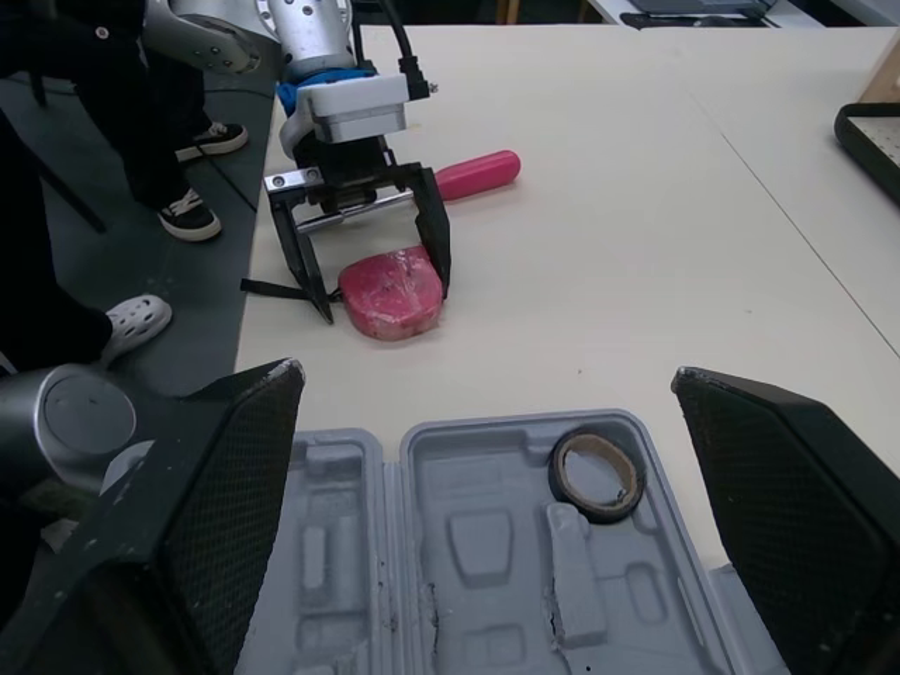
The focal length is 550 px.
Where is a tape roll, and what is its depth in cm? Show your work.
Location: (582, 442)
Edges: (551, 456), (638, 500)
Size in the image = √((638 - 551)² + (500 - 456)²) = 97 px
Actual size ≈ 4.3 cm
Distance from the camera = focal length · actual size / size in the image = 550 · 4.3 / 97 = 24.4 cm
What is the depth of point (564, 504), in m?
0.24
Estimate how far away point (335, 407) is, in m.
0.29
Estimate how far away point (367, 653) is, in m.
0.20
